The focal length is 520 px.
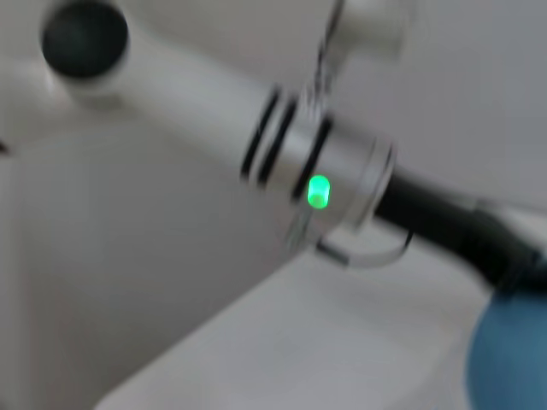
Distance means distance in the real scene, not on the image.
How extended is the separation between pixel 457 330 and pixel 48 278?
732 millimetres

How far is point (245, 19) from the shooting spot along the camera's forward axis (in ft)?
2.358

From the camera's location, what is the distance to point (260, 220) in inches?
39.15

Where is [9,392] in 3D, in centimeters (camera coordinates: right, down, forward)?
(-50.9, 35.2, 98.5)

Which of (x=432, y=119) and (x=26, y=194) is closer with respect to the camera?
(x=432, y=119)

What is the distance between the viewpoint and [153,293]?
1004 mm

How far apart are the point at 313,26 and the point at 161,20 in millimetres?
284

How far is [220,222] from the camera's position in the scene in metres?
0.978

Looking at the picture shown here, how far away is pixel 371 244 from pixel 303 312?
13.9 cm

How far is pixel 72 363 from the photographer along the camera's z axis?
1.013m

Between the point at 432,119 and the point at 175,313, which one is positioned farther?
the point at 175,313

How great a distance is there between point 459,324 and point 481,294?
0.154ft

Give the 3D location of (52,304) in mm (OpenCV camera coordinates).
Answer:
(-417, 181, 961)

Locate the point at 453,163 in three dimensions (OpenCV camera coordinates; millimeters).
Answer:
(219, -54, 655)

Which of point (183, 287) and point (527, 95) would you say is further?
point (183, 287)

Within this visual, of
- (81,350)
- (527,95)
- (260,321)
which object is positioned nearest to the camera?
(527,95)

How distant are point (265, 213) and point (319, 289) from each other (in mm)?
319

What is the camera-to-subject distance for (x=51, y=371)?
1003 mm

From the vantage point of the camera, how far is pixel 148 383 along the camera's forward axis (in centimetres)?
69.7

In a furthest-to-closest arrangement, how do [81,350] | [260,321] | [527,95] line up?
[81,350] > [260,321] > [527,95]

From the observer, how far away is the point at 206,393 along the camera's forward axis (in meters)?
0.637

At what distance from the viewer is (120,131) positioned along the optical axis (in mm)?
883

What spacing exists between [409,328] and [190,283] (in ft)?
1.838
